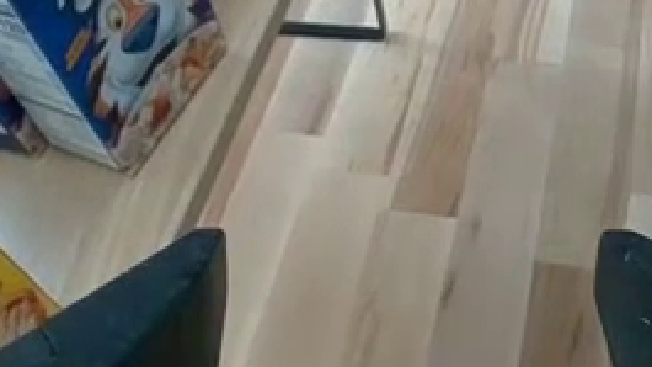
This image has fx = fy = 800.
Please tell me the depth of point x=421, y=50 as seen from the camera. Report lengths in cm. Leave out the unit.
51.3
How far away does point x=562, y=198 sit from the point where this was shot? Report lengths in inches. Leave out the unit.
17.0
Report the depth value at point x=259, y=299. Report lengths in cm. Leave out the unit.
43.5
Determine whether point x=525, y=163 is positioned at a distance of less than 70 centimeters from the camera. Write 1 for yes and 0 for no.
1
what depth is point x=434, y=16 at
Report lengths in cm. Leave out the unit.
52.8
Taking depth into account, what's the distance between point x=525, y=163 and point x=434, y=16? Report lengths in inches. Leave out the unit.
5.3
